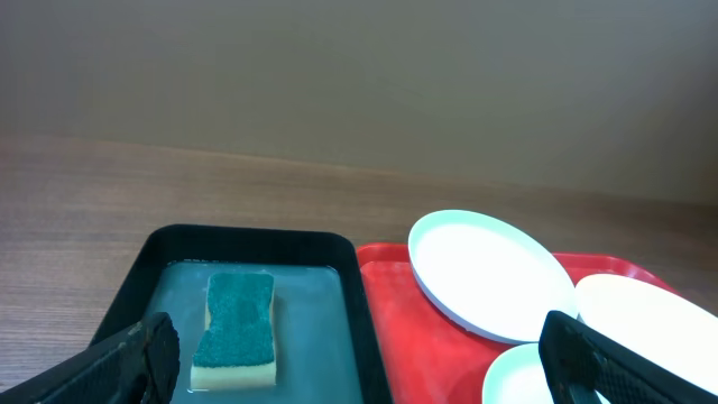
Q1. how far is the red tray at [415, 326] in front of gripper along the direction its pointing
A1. 182 mm

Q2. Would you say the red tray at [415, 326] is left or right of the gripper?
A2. right

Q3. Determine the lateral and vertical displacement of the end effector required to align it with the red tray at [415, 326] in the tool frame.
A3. 52 mm right, 178 mm down

